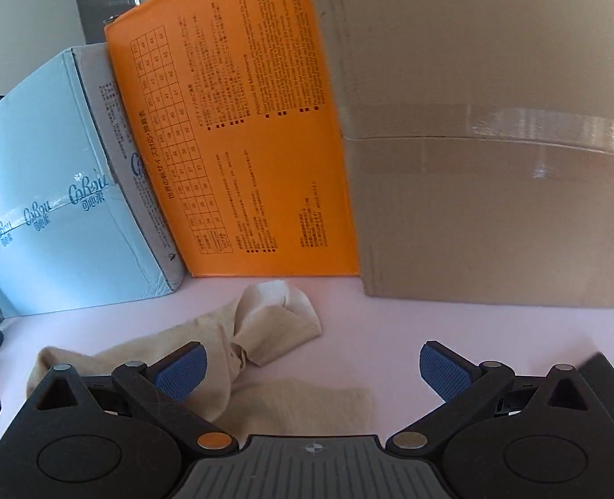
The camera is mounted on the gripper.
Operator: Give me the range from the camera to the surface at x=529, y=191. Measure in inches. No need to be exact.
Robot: It's 7 inches away.
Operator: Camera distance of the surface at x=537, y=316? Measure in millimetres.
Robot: That's 188 millimetres.
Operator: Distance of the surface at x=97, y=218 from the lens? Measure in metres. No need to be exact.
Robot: I'd estimate 0.27 metres.
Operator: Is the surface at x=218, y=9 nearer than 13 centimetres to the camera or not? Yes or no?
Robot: no
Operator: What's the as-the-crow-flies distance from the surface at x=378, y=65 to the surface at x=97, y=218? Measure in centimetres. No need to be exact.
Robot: Somewhere around 27 centimetres.
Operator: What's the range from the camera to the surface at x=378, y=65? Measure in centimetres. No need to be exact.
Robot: 16 centimetres, roughly.
